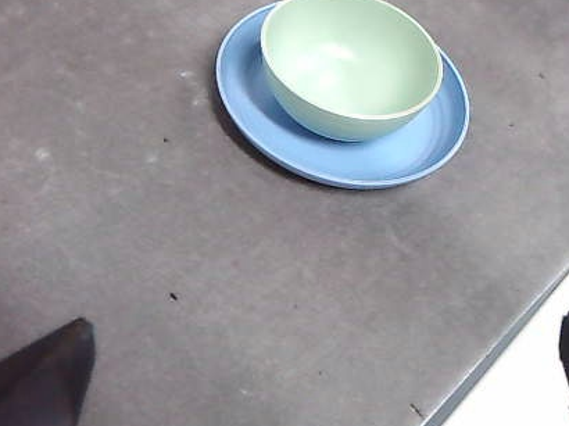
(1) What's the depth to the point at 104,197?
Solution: ~41.8 centimeters.
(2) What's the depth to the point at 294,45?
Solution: ~50.1 centimeters.
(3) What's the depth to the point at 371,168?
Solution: ~46.3 centimeters.
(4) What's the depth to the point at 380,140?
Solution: ~48.3 centimeters.
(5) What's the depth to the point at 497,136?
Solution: ~51.3 centimeters.
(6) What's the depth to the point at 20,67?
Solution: ~47.1 centimeters.
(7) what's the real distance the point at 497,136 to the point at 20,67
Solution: ~37.4 centimeters.
